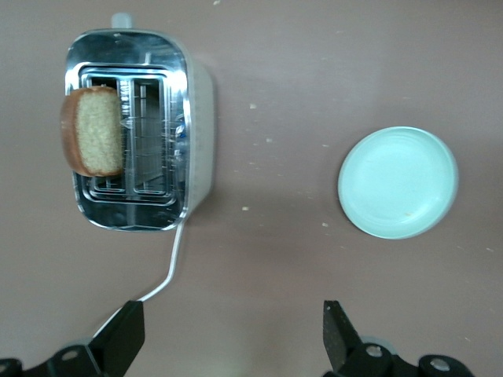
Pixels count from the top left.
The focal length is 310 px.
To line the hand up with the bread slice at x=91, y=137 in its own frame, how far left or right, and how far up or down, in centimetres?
Left: 17.5 cm; up: 10.8 cm
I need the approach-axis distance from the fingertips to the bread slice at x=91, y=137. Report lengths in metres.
0.189 m
